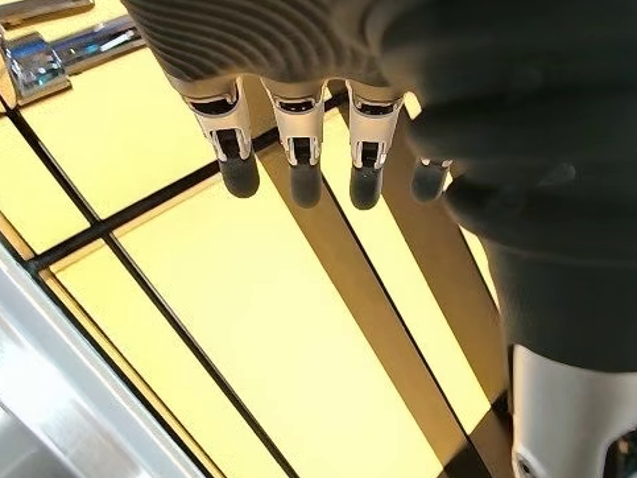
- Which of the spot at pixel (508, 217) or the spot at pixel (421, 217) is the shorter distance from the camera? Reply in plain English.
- Pretty sure it's the spot at pixel (508, 217).
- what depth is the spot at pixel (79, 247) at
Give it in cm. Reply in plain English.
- Somewhere near 39.4 cm.
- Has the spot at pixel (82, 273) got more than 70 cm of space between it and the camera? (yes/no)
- no
